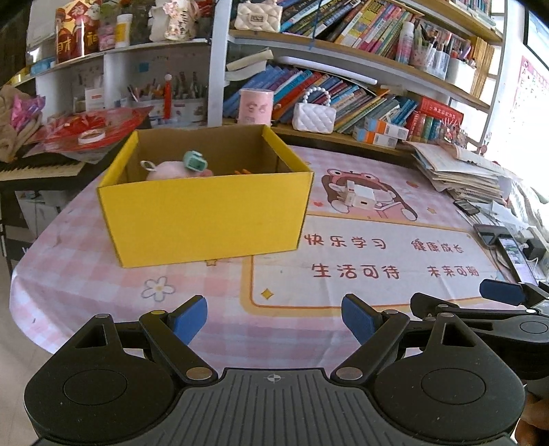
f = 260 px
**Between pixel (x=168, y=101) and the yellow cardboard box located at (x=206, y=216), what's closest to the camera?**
yellow cardboard box located at (x=206, y=216)

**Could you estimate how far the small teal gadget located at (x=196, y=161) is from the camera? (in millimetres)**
288

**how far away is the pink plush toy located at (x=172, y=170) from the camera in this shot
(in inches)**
11.2

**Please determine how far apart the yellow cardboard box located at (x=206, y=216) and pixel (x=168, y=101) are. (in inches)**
22.8

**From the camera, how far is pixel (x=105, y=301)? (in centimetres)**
24.7

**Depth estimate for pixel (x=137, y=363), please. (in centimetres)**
5.9

